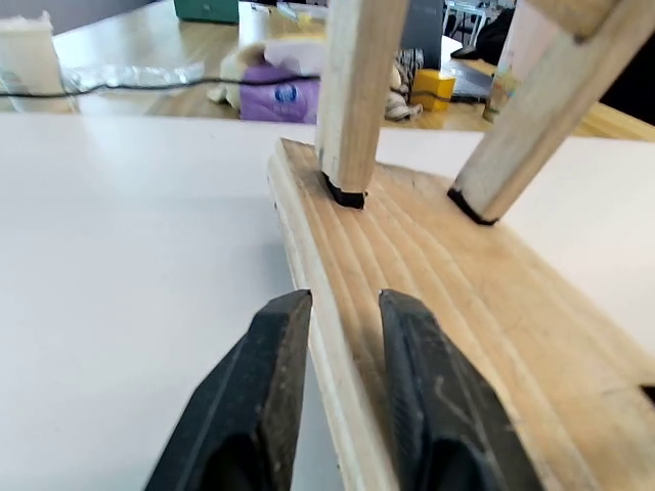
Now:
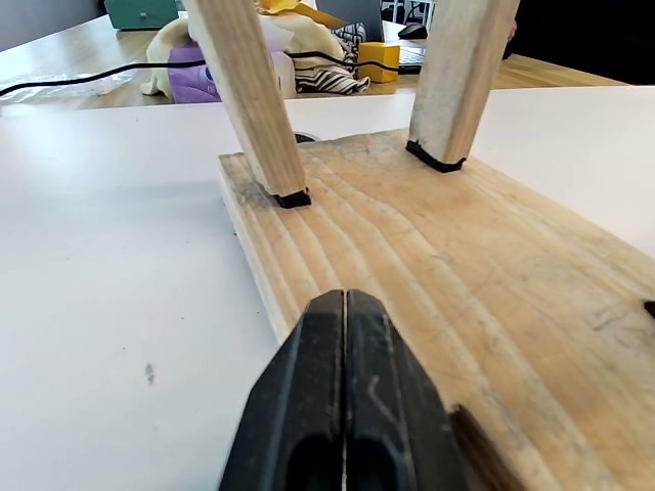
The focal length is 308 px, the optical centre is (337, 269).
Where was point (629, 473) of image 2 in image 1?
out of view
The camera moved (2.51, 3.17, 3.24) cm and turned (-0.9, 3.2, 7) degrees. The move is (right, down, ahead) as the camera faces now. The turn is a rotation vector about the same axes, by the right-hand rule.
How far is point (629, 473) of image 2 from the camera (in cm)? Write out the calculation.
Match in image 1: out of view, so can't triangulate
Depth by eye: about 7.1 cm
